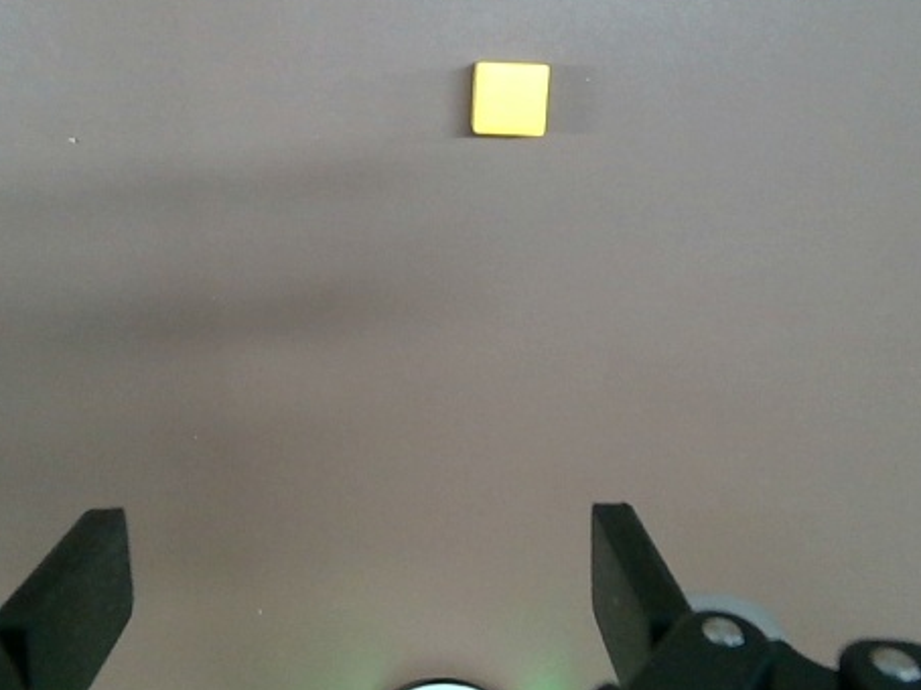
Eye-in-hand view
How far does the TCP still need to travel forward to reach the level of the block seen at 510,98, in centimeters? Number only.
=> 40.7
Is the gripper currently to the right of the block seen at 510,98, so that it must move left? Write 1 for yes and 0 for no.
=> 0
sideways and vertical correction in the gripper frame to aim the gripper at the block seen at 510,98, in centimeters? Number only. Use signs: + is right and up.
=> [8.3, 10.8]
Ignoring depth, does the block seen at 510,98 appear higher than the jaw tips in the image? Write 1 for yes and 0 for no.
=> 1
